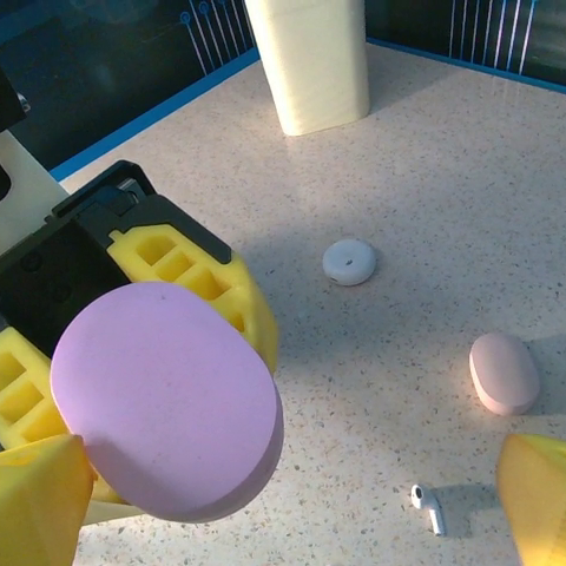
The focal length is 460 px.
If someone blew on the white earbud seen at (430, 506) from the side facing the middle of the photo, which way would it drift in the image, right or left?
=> right
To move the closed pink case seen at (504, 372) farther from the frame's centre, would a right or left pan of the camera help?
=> left
